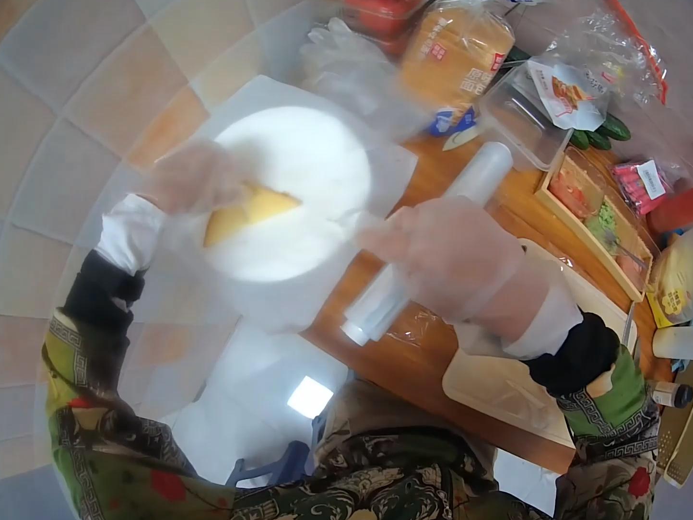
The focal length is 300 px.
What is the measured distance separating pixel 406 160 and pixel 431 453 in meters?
0.394

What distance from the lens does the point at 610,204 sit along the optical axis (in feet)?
1.106

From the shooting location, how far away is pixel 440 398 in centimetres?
33.2

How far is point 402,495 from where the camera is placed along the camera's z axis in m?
0.193

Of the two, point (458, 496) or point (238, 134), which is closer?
point (458, 496)

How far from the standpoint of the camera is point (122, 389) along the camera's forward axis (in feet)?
1.673

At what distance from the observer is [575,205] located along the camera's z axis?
331 mm

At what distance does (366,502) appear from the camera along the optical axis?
0.603 ft

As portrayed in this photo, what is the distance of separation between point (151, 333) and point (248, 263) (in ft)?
1.434

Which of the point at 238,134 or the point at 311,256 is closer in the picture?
the point at 311,256

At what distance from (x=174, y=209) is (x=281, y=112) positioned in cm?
24.2

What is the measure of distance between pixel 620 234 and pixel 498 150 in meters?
0.273

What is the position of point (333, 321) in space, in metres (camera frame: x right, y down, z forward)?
(-0.017, 0.076, 0.358)

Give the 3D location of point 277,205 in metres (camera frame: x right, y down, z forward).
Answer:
(-0.090, -0.071, 0.372)

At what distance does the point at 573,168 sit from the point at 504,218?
0.590ft

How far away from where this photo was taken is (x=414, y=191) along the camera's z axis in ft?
1.293

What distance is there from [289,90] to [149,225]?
0.313m

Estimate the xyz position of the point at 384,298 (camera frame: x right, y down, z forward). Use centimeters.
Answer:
(4.2, 4.2, 32.0)

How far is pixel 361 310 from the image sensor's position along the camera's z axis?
321 mm

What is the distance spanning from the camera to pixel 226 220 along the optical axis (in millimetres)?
374
